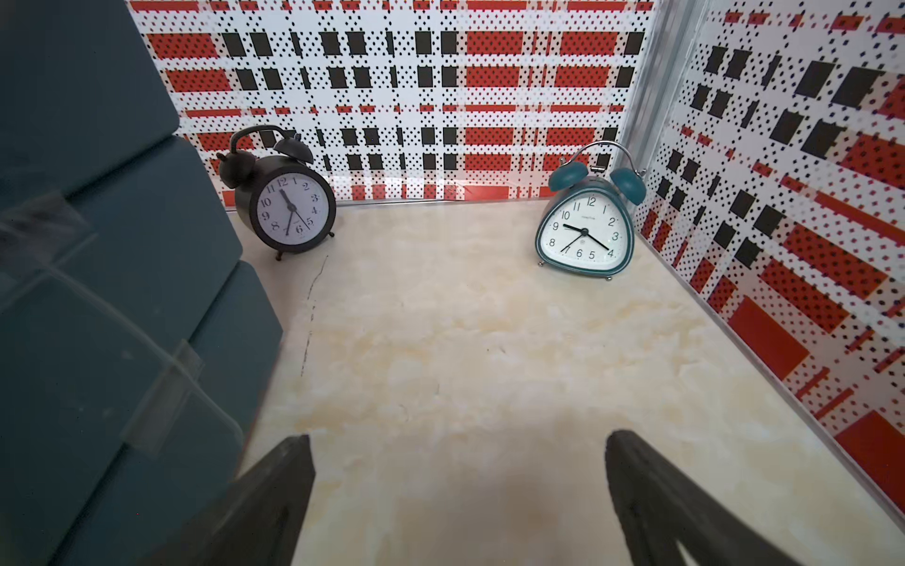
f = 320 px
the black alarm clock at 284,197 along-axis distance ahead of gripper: 10.0 in
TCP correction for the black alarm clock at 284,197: left by 6.8 in, up by 0.6 in
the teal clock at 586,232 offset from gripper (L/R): right by 4.6 in
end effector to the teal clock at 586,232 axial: 8.5 in
